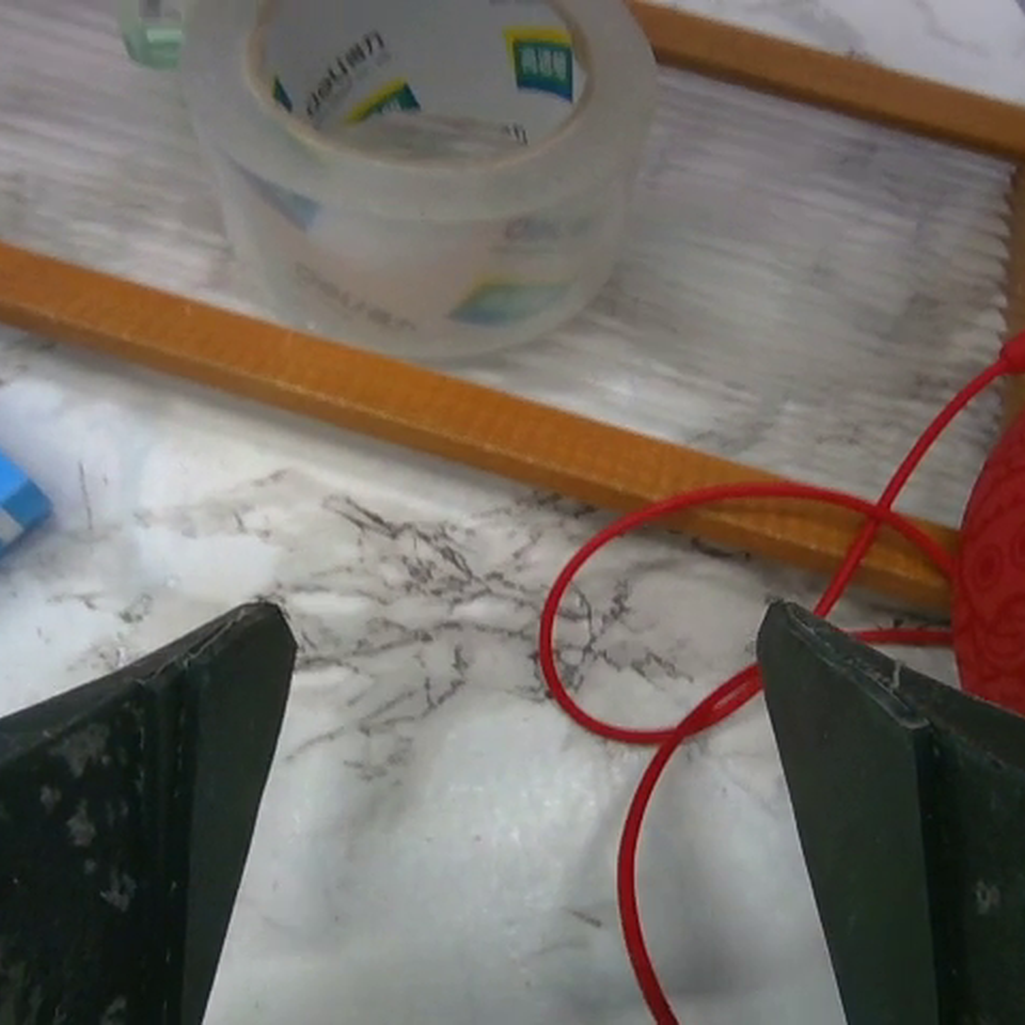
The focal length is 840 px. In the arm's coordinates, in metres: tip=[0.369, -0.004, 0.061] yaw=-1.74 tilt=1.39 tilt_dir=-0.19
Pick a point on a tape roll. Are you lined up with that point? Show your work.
Tape roll: at (391, 122)
Going straight down, the gripper lands at: (501, 709)
Gap right in the picture ≈ -0.036 m
Gap up in the picture ≈ 0.169 m
Picture right, in the arm's axes = (cos(yaw), sin(yaw)) = (cos(-1.74), sin(-1.74)) = (-0.168, -0.986)
Picture up, in the arm's axes = (-sin(yaw), cos(yaw)) = (0.986, -0.168)
Move = gap right × picture right + gap up × picture up = -0.036 × (-0.168, -0.986) + 0.169 × (0.986, -0.168) = (0.173, 0.007) m
Target = tip + move = (0.369, -0.004) + (0.173, 0.007) = (0.542, 0.003) m
Length of the move = √(0.173² + 0.007²) = 0.173 m
Lined up (within 0.02 m)? 0.173 ≥ 0.02, so no
